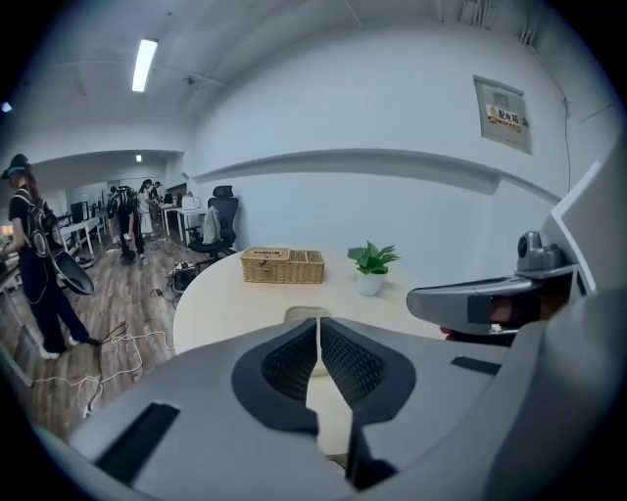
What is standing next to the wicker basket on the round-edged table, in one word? Plant
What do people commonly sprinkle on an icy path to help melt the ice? Salt
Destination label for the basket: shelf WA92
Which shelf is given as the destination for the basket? The basket should go to shelf WA92.
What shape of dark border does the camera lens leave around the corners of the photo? The lens leaves a rounded dark border around the corners.
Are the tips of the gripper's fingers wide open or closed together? The fingertips are closed together, or very nearly so.
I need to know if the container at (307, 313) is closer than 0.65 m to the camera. yes
